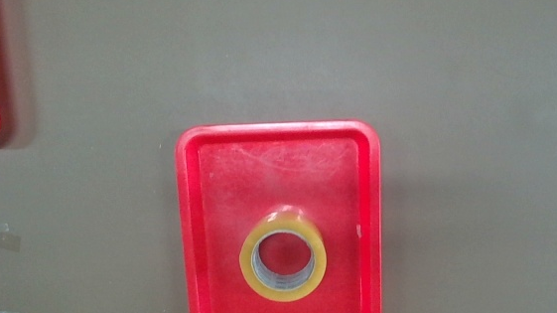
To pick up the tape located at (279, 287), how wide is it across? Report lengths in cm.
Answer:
Approximately 11.5 centimeters
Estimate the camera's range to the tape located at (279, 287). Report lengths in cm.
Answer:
Approximately 51.0 centimeters
